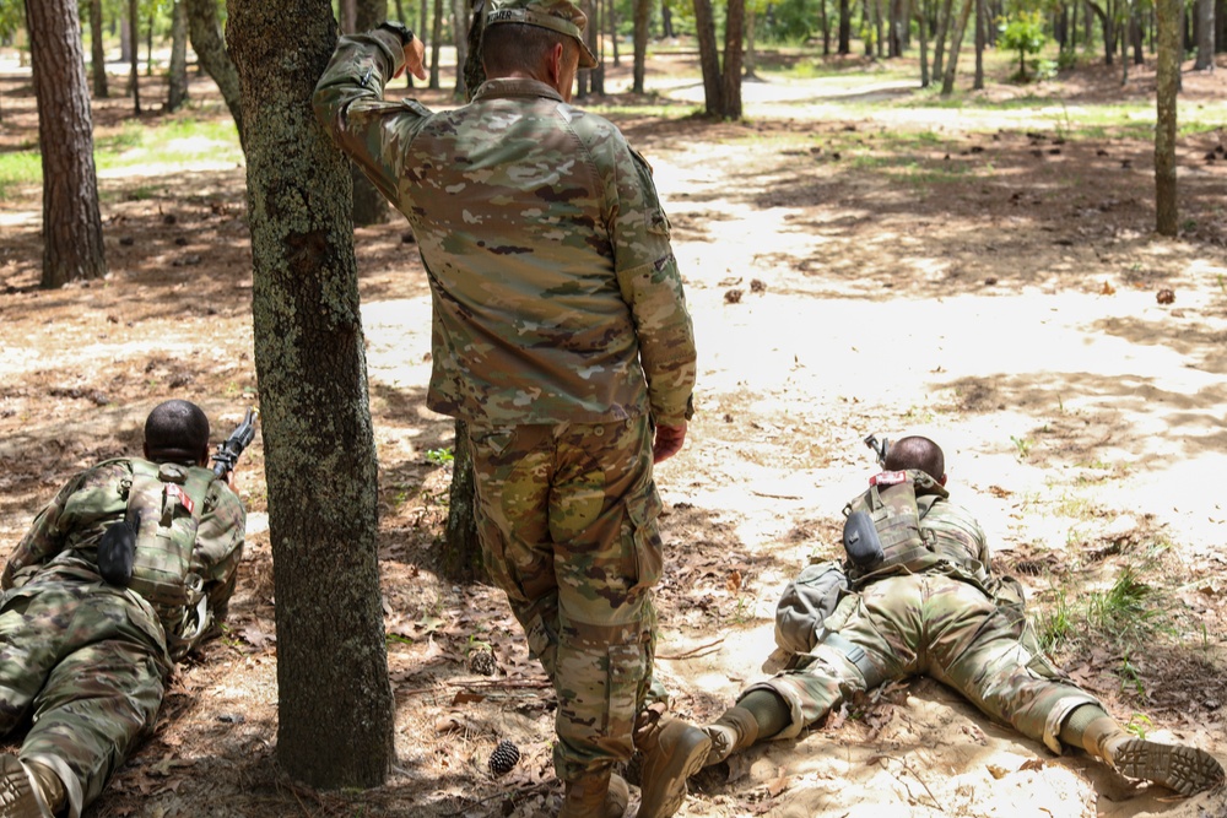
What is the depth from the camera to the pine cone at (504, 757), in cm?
375.6
